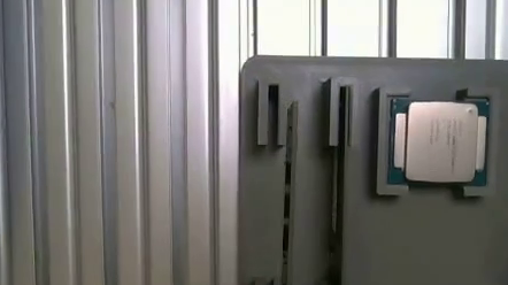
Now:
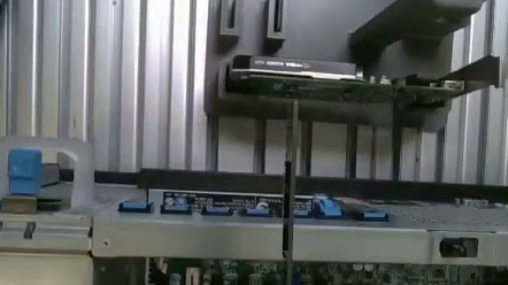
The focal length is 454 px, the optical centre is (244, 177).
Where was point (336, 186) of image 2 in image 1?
out of view
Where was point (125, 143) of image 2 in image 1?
out of view
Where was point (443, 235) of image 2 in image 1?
out of view
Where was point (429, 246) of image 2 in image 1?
out of view
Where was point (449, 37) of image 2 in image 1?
out of view
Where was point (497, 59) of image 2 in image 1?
out of view
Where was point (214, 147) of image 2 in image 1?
out of view
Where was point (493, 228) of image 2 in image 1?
out of view
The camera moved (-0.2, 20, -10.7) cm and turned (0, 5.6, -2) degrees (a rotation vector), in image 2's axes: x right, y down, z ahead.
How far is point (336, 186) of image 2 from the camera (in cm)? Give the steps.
Same point in image 1: out of view, so can't triangulate
Estimated depth ≈ 36.8 cm
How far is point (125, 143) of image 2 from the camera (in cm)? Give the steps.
Same point in image 1: out of view, so can't triangulate
Estimated depth ≈ 36.4 cm
